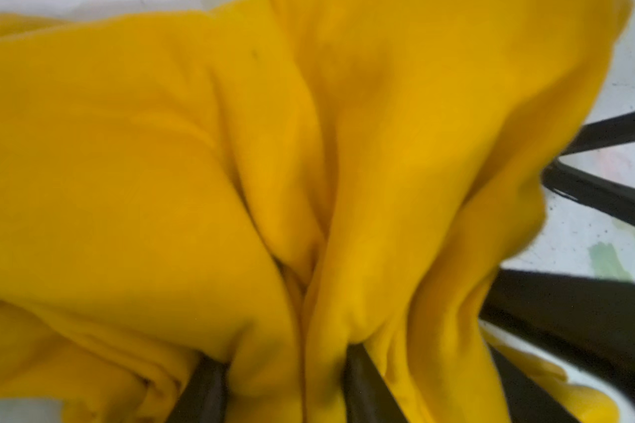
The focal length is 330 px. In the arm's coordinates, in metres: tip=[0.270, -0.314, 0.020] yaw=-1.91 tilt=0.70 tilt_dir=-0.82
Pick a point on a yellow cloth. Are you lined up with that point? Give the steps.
Yellow cloth: at (247, 182)
Spot straight below the gripper: (283, 366)
Offset right in the image ≈ -0.013 m
Offset up in the image ≈ 0.048 m
Image right, in the arm's axes = (cos(yaw), sin(yaw)) = (cos(-1.91), sin(-1.91)) = (-0.333, -0.943)
Image up, in the arm's axes = (-sin(yaw), cos(yaw)) = (0.943, -0.333)
Move = offset right × image right + offset up × image up = -0.013 × (-0.333, -0.943) + 0.048 × (0.943, -0.333) = (0.050, -0.004) m
Target = tip + move = (0.270, -0.314) + (0.050, -0.004) = (0.320, -0.318) m
Distance to move = √(0.050² + (-0.004)²) = 0.050 m
Lined up (within 0.02 m)? 0.050 ≥ 0.02, so no
